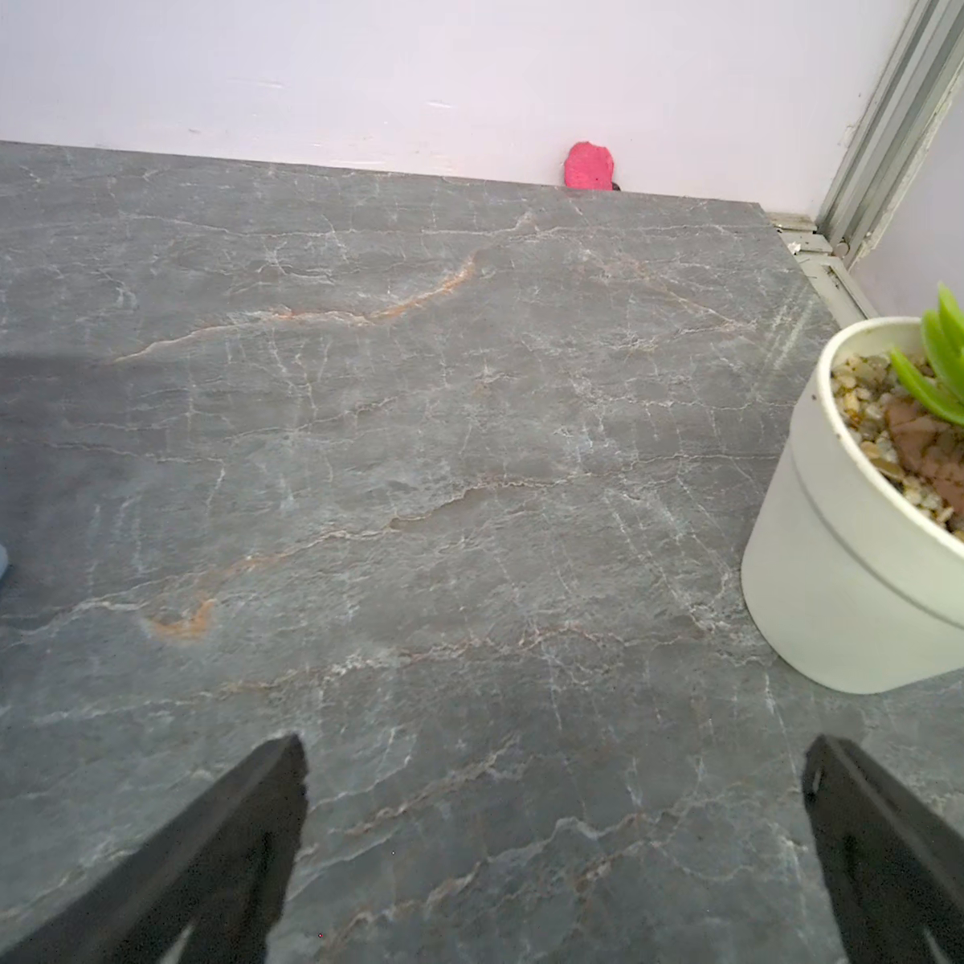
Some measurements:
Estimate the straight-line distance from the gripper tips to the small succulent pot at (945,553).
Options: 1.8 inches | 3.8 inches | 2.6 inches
3.8 inches
